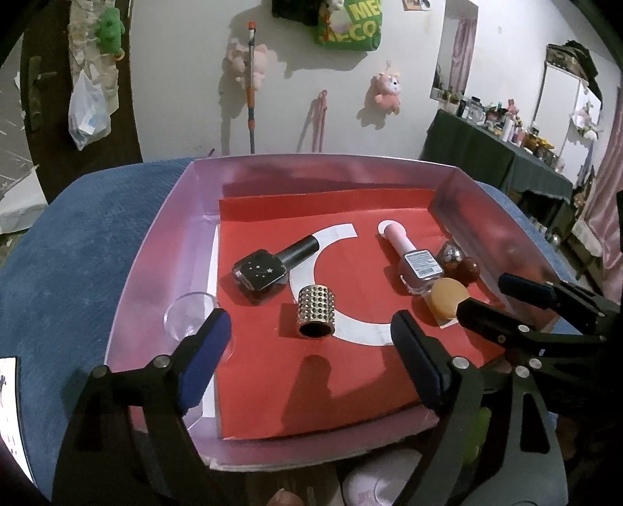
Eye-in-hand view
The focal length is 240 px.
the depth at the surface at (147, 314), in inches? 4.3 in
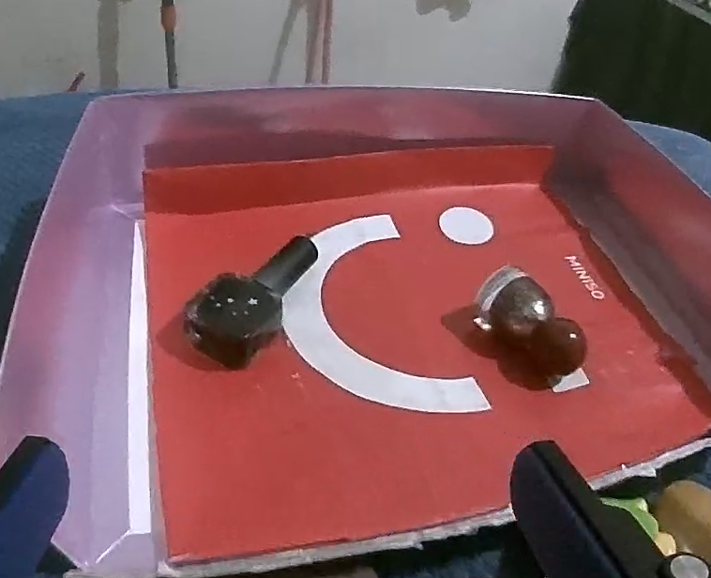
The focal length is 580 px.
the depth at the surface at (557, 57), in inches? 62.1 in
